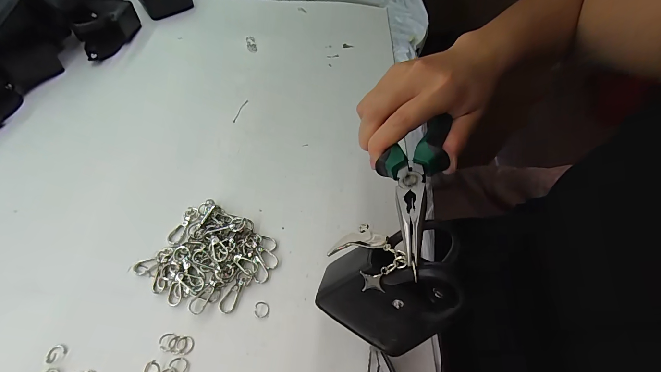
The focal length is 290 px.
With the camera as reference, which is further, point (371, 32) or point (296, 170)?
point (371, 32)

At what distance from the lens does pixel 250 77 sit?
42.4 cm

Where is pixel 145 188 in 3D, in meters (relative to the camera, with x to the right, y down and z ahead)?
(-0.201, 0.002, 0.318)

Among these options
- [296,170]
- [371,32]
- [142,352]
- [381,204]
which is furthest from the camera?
[371,32]

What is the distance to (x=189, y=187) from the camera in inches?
12.58

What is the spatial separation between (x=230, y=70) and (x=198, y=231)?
9.90 inches

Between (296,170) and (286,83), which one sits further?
(286,83)

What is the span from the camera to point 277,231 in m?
0.292

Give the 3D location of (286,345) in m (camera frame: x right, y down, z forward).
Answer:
(-0.036, 0.130, 0.239)

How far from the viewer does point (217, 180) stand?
0.322m

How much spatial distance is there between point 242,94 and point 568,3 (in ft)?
1.229

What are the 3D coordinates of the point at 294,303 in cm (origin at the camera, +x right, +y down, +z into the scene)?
(-3.2, 10.2, 25.7)

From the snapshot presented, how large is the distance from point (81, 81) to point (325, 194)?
37.6 centimetres

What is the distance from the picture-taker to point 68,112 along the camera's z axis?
375 mm

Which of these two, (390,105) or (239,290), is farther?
(239,290)

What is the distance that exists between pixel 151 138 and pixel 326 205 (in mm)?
231

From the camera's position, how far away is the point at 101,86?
396 millimetres

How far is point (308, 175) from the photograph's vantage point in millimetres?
333

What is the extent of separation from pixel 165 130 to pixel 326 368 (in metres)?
0.317

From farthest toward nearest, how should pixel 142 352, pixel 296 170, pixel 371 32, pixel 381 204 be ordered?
pixel 371 32 → pixel 296 170 → pixel 381 204 → pixel 142 352

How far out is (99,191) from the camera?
1.036ft

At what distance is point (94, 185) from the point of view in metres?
0.317

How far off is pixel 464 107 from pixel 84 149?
40.6 cm
